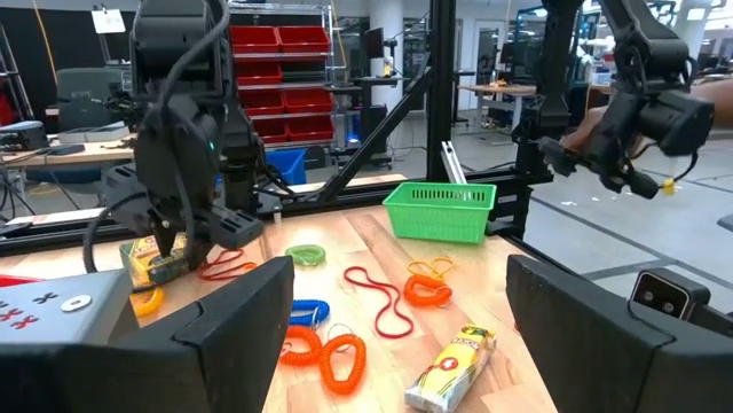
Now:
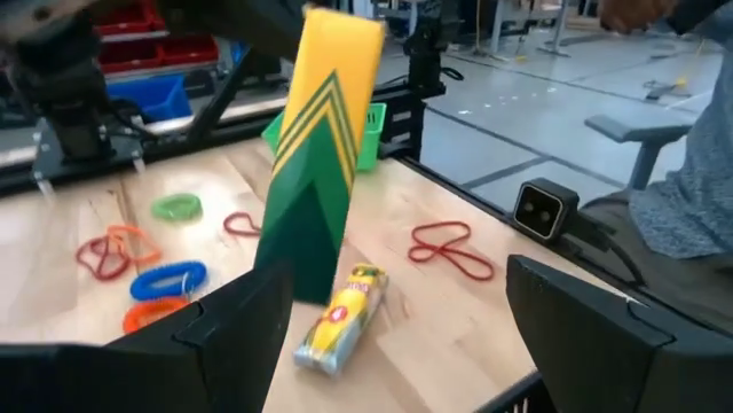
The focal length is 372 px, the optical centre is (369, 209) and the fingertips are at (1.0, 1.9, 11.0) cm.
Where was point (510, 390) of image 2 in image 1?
out of view
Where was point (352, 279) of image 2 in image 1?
[461, 336]
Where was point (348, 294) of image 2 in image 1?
[459, 348]
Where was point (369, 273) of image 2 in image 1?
[478, 333]
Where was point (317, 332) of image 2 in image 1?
[429, 377]
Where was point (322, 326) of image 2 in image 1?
[433, 372]
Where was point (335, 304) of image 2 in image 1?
[445, 355]
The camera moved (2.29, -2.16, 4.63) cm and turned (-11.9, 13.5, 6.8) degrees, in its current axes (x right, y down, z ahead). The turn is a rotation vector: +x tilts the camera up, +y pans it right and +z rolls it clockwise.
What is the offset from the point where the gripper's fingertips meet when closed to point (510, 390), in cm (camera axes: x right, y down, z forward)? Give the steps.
Match in image 1: out of view, so can't triangulate
Depth by eye ≈ 18.5 cm
Right of the camera = (x - centre x) * depth / focal length = (510 - 369) * 18.5 / 372 = 7.0 cm
Down from the camera = (y - centre y) * depth / focal length = (390 - 209) * 18.5 / 372 = 9.0 cm
From the fingertips = (right, down, depth) - fingertips = (7.0, 9.0, 18.5) - (1.0, 1.9, 11.0) = (6.0, 7.1, 7.5) cm
If I closed now, would that point be between the fingertips? no
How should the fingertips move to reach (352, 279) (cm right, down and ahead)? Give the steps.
Match in image 1: (461, 336)
Lens distortion: small
Without the rotation = (461, 336) rotated by (11.9, -13.5, -6.8) degrees = (378, 246)
Disparity in y = 246 - 279 = -33 px
Pixels from centre = 246 - 209 = 37 px
Depth = (focal length * move down - pixels from centre * move ahead) / disparity = (372 * (-2.16) - 37 * 4.63) / (-33) = (-803.52 - 171.31) / (-33) = -974.83 / (-33) = 29.5 cm
Right of the camera = (x - centre x) * depth / focal length = (352 - 369) * 29.5 / 372 = -1.3 cm
Down from the camera = (y - centre y) * depth / focal length = (279 - 209) * 29.5 / 372 = 5.6 cm
From the fingertips = (right, down, depth) - fingertips = (-1.3, 5.6, 29.5) - (1.0, 1.9, 11.0) = (-2.3, 3.7, 18.5) cm
If I closed now, would that point be between the fingertips? no
